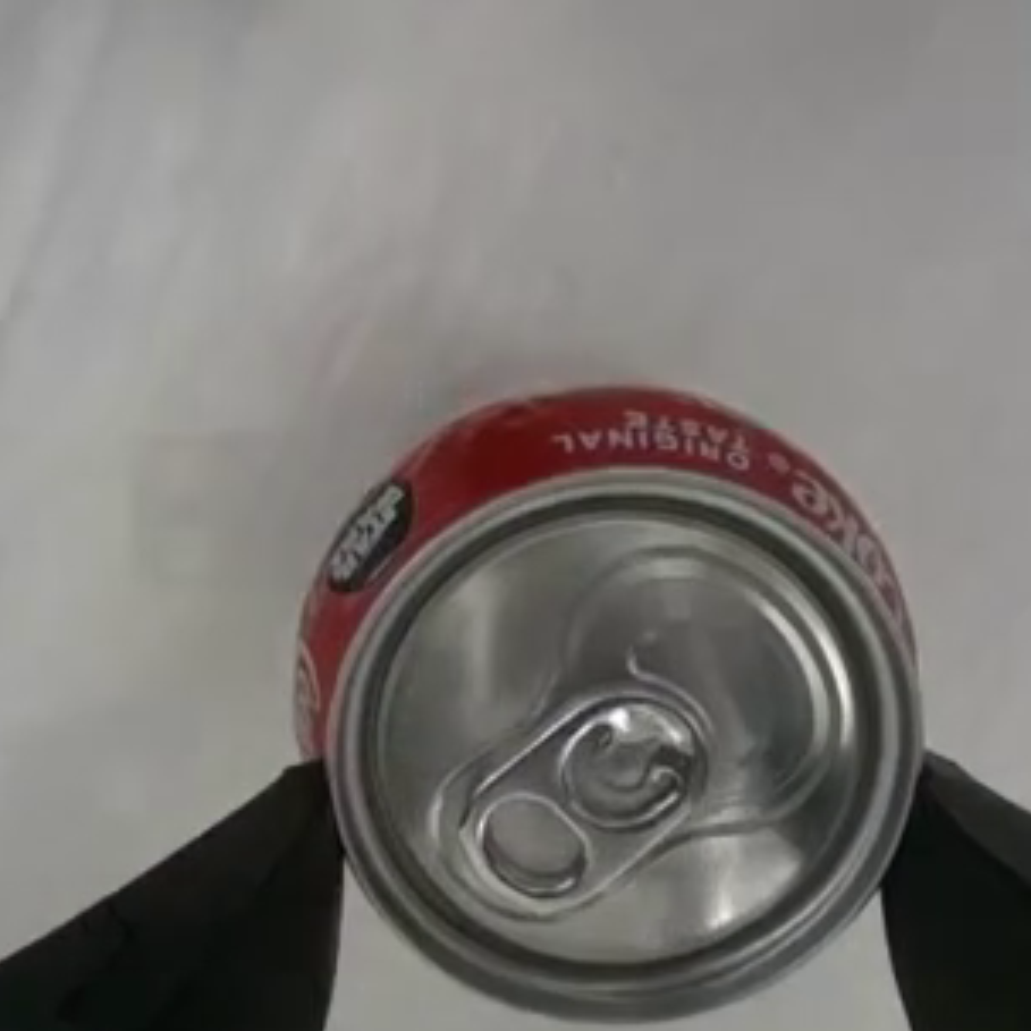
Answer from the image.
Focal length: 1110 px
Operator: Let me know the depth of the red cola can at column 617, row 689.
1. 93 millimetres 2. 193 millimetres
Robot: 1.
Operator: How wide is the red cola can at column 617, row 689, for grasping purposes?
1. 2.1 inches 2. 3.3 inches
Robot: 1.
